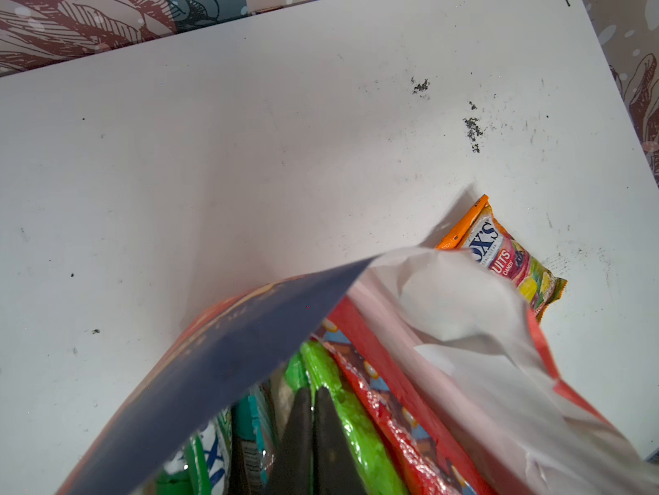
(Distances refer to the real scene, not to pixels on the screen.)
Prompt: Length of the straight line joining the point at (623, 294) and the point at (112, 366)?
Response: Looks like 667 mm.

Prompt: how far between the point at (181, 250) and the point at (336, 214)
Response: ~177 mm

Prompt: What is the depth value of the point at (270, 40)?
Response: That's 328 mm.

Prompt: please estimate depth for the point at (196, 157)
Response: Maybe 297 mm.

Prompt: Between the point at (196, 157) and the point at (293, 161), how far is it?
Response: About 108 mm, straight-line.

